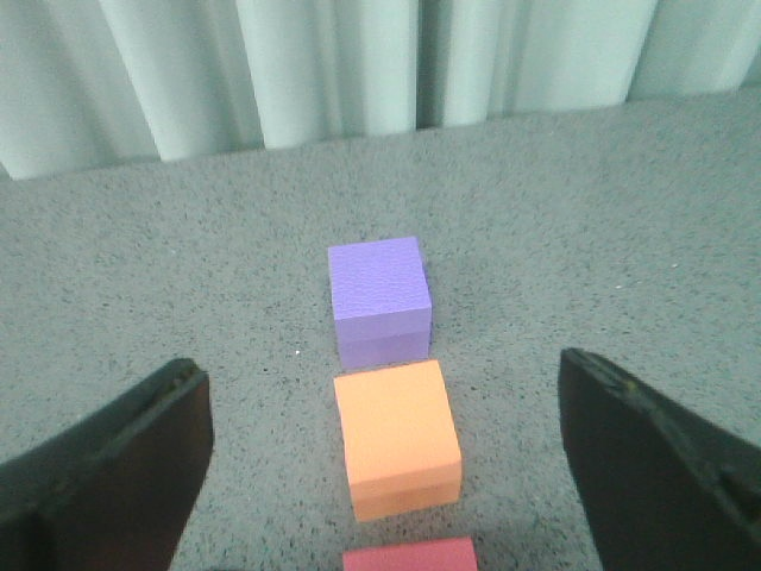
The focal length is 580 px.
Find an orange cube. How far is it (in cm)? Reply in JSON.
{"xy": [402, 455], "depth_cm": 29.7}
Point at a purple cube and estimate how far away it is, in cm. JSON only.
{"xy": [378, 286], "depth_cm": 36.9}
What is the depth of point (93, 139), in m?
0.549
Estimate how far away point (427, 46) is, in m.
0.523
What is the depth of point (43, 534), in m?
0.062
